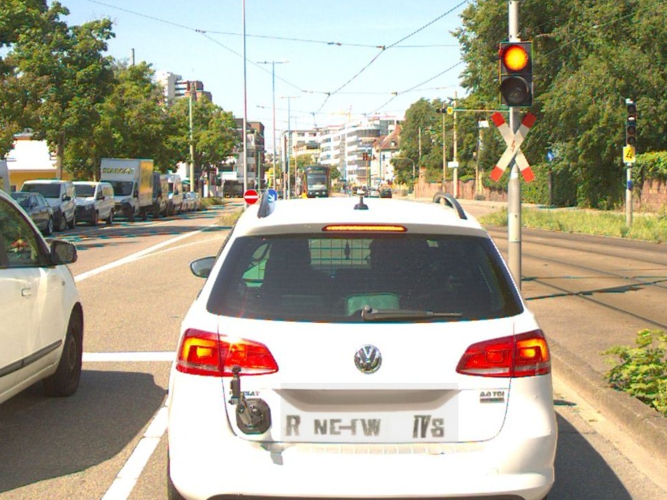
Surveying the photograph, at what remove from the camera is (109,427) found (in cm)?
729

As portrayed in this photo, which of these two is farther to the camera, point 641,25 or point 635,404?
point 641,25

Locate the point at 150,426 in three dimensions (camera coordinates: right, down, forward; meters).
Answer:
(-1.17, 1.08, 7.30)

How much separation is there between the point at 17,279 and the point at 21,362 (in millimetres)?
474

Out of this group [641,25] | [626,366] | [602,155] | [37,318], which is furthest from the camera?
[602,155]

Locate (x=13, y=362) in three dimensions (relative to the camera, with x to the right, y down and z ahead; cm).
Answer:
(-187, 63, 663)

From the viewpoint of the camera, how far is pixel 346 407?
4.60 m

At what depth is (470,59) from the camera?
60.8m

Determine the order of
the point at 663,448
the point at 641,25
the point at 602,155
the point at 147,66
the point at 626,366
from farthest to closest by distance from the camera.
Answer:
the point at 147,66 > the point at 602,155 > the point at 641,25 > the point at 626,366 > the point at 663,448

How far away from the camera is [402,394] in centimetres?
446

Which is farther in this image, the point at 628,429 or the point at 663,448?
the point at 628,429

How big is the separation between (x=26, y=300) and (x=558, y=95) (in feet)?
156

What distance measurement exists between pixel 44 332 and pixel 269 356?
3.26 meters

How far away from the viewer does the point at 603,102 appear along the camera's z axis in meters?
51.5

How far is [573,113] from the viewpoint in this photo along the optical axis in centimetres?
5277

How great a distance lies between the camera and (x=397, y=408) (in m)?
4.59

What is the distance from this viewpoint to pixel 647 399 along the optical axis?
7592 mm

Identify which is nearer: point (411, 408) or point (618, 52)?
point (411, 408)

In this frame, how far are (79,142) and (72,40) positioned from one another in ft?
27.5

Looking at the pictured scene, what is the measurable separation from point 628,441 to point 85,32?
51201 mm

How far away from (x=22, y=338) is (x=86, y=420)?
2.98ft

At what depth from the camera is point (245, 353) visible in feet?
15.3

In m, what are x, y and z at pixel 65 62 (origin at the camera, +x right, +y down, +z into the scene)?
(-13.22, -8.82, 55.24)
